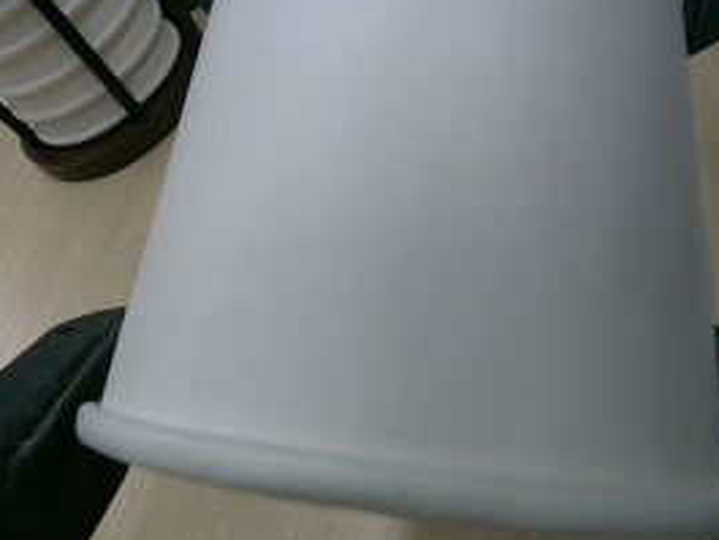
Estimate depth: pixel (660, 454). 5.3 cm
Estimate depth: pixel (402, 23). 6.2 cm
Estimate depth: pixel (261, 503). 16.6 cm
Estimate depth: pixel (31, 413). 6.4 cm
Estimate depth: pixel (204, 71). 7.5 cm
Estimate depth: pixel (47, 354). 7.5 cm
